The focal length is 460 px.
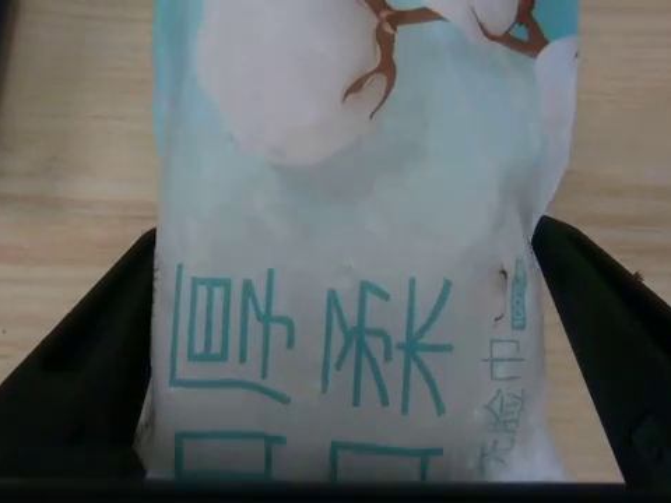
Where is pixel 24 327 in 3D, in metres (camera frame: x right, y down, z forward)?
(-0.108, 0.027, 0.159)

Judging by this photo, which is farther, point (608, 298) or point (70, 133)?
point (70, 133)

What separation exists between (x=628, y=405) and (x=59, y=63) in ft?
0.64

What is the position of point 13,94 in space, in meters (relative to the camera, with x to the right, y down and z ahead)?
(-0.114, -0.056, 0.161)

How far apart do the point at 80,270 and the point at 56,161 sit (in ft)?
0.13

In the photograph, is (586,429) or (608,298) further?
(586,429)

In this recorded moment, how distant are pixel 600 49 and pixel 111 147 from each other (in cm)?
17.9

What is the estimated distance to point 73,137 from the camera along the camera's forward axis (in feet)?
0.53

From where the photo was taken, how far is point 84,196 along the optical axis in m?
0.16

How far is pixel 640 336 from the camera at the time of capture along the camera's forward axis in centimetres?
8.3

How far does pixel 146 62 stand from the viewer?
0.16 meters

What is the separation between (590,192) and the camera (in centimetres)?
16.4

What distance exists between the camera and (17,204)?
6.29 inches

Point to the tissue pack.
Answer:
(345, 140)

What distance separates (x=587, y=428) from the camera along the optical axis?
0.16m

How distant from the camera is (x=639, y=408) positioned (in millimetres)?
82
